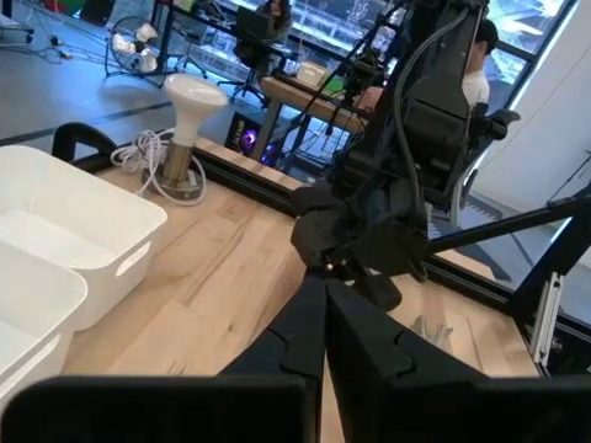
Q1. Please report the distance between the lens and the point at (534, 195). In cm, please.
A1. 401.7

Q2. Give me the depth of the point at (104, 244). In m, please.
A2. 0.454

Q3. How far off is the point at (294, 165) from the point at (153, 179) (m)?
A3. 2.381

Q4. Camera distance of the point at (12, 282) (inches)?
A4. 12.3

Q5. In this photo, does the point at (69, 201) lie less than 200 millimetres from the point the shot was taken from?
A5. Nope

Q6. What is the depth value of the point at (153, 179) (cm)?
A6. 59.0

